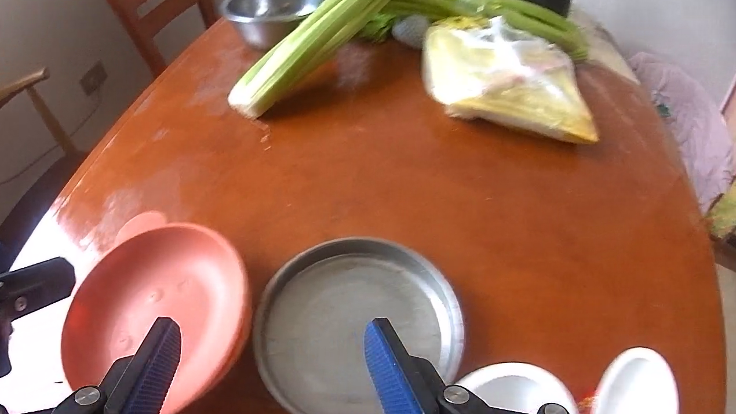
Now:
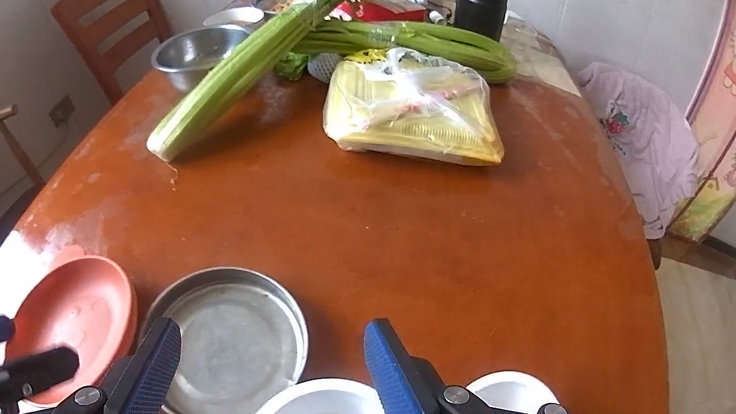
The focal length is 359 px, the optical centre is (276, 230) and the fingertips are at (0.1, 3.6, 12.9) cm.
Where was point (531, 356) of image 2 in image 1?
[635, 342]
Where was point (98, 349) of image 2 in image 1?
[196, 340]
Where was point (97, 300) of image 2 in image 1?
[187, 279]
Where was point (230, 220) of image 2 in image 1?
[340, 185]
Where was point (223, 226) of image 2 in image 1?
[335, 191]
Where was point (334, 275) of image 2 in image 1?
[465, 249]
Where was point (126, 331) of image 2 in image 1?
[242, 315]
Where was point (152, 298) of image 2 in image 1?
[268, 274]
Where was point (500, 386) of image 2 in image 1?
[636, 365]
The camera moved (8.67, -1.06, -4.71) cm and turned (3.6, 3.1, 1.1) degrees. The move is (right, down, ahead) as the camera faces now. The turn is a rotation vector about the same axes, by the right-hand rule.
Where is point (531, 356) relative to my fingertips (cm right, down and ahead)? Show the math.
Match in image 1: (635, 342)
Lens distortion: too large to triangulate
Depth ≈ 24.5 cm
Right of the camera ≈ 22.7 cm
Down from the camera ≈ 11.1 cm
Offset = (right, down, depth) - fingertips = (22.7, 11.1, 24.5) - (0.1, 3.6, 12.9) = (22.6, 7.5, 11.6) cm
Would the fingertips close on that exact spot? no
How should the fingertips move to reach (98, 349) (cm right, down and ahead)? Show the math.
Match in image 1: (196, 340)
Lens distortion: too large to triangulate
Depth ≈ 27.3 cm
Right of the camera ≈ -15.5 cm
Down from the camera ≈ 10.4 cm
Offset = (right, down, depth) - fingertips = (-15.5, 10.4, 27.3) - (0.1, 3.6, 12.9) = (-15.6, 6.8, 14.4) cm
Would the fingertips close on that exact spot? no
